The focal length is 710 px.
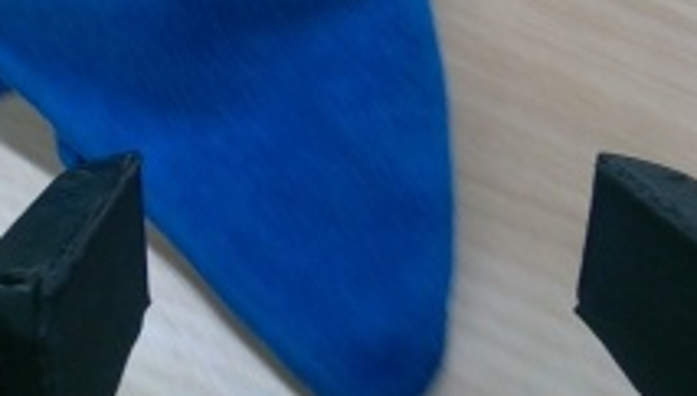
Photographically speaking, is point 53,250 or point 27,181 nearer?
point 53,250

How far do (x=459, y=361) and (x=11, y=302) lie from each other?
106mm

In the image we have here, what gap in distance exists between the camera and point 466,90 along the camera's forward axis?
7.46 inches

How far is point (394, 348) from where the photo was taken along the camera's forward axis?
0.147 m

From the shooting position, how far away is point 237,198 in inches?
6.26

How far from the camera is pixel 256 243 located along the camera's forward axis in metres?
0.156

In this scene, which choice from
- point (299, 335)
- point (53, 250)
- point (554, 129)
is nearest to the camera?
point (53, 250)

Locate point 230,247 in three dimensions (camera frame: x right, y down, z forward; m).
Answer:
(-0.026, 0.011, 0.155)

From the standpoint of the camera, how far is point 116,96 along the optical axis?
16.2 centimetres

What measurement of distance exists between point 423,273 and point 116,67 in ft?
0.275

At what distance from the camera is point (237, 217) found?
158 mm

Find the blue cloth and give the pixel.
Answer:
(233, 40)

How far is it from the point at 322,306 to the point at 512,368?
0.136 ft

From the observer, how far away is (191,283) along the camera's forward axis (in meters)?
0.157

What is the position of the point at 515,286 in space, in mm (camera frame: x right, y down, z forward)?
(37, 19, 162)

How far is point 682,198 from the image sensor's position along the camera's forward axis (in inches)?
3.44

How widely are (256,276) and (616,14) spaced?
0.131m

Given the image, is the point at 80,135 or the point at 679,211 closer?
the point at 679,211
